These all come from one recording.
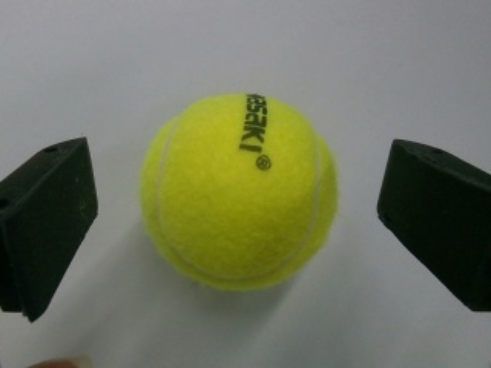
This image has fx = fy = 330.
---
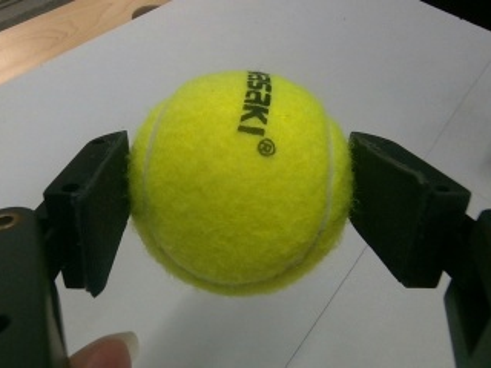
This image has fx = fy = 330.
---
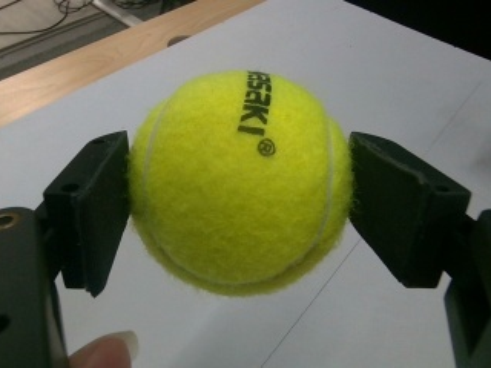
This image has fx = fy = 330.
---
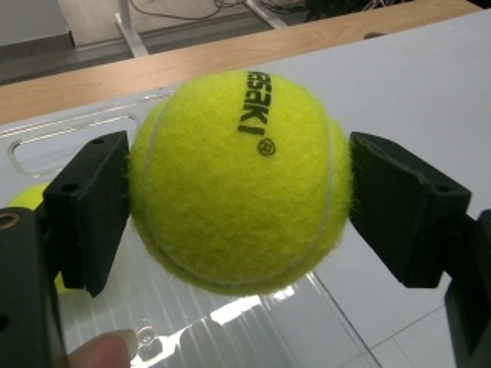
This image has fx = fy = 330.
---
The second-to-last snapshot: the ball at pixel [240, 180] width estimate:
66 millimetres.
